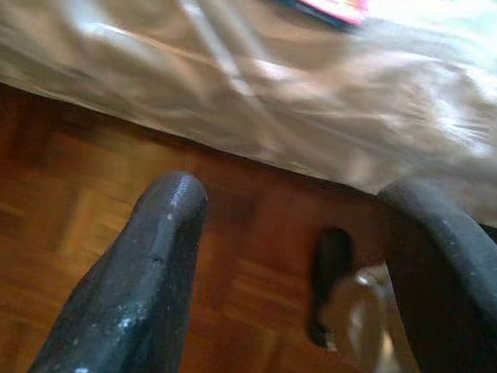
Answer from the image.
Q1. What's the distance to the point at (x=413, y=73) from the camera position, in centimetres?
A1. about 25.1 centimetres

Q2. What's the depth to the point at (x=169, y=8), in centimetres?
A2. about 24.7 centimetres

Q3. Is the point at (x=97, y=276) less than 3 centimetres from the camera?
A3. no

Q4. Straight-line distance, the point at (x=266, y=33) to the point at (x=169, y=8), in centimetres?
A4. about 6.5 centimetres

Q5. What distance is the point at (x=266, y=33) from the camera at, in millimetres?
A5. about 246 millimetres

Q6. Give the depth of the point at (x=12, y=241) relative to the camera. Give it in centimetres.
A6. about 83.7 centimetres

